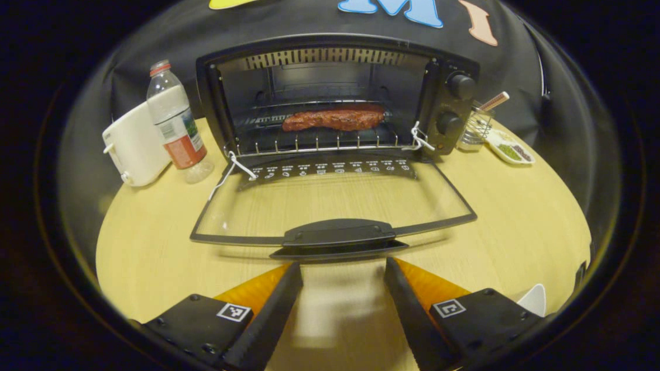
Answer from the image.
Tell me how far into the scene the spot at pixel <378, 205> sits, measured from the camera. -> 22.1cm
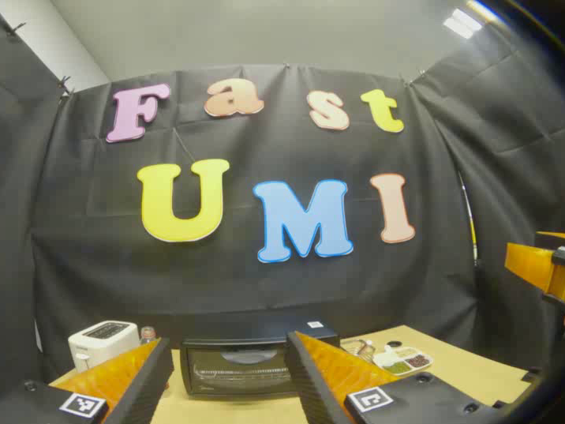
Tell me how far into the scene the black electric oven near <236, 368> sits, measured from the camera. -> 47.1cm
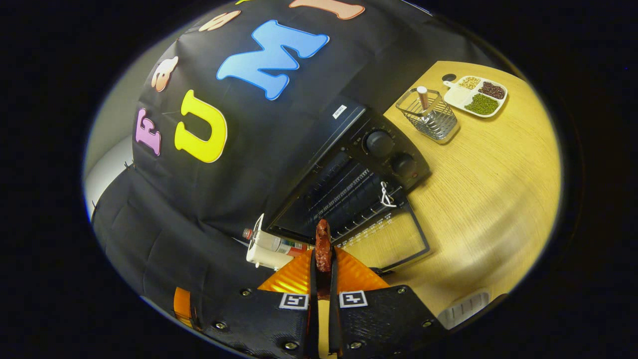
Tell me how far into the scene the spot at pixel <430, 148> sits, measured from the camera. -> 26.6cm
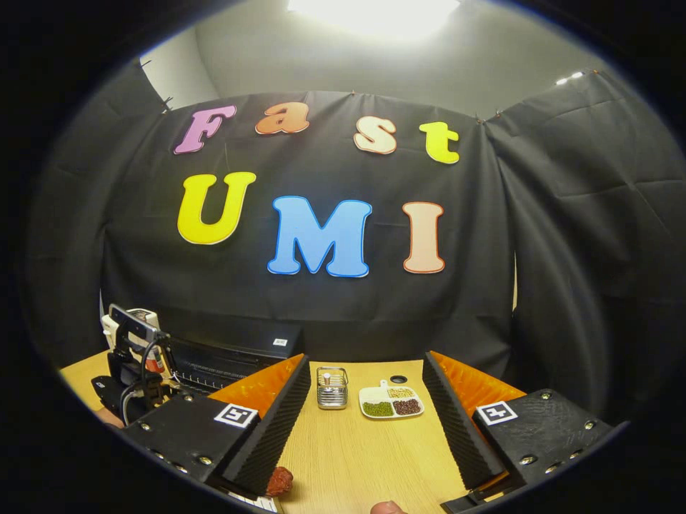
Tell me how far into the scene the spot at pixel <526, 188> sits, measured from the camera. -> 66.7cm
